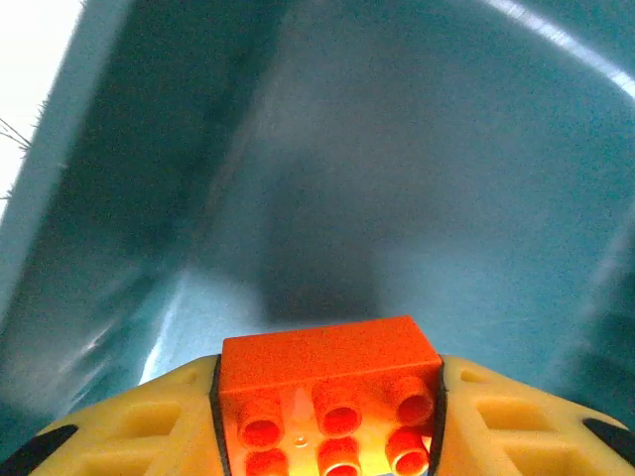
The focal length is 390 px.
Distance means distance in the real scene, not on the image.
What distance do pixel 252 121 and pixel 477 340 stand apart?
0.334 ft

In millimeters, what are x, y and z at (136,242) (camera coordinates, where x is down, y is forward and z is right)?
(1, 88, -42)

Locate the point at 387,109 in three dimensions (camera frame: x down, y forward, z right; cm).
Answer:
(-3.9, 11.6, 2.0)

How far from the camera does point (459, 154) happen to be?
0.12 metres

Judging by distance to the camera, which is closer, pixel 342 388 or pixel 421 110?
pixel 342 388

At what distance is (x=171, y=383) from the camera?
0.257 feet

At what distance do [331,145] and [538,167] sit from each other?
0.07 meters

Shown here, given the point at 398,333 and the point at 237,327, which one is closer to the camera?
the point at 398,333

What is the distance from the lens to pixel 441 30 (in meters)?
0.11

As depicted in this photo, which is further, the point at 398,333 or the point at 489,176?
the point at 489,176

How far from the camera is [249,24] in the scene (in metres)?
0.09

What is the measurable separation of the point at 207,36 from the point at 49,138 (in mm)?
39

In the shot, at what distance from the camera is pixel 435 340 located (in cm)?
12.9

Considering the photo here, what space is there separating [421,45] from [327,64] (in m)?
0.03

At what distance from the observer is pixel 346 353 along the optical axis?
86 millimetres

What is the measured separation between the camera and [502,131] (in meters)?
0.12

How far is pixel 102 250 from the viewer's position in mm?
75
